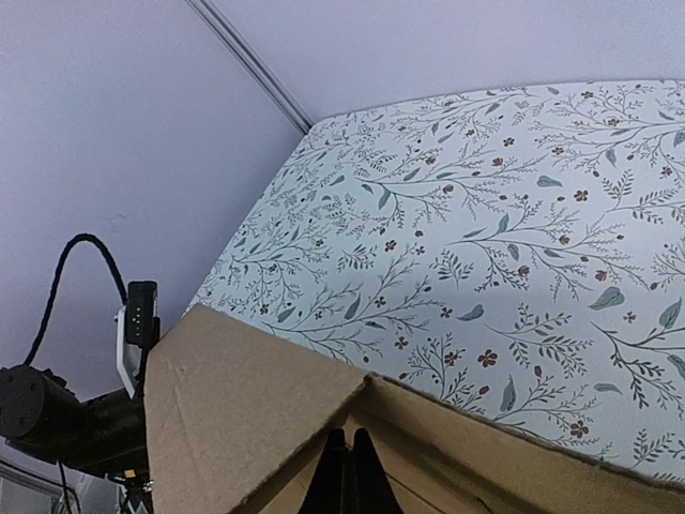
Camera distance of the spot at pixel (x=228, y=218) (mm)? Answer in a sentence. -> Measured from the camera, the spot at pixel (x=228, y=218) is 764 millimetres away.
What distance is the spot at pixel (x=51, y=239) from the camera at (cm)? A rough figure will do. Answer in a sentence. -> Relative to the camera, the spot at pixel (x=51, y=239) sits at a depth of 50 centimetres.
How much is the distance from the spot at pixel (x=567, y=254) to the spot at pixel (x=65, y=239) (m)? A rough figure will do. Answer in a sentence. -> The direct distance between the spot at pixel (x=567, y=254) and the spot at pixel (x=65, y=239) works out to 0.75 metres.
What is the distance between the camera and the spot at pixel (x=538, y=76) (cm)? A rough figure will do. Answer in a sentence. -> The spot at pixel (x=538, y=76) is at a depth of 46 centimetres.
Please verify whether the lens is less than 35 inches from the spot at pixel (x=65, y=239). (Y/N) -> Y
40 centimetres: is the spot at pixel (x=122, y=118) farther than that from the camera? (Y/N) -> Y
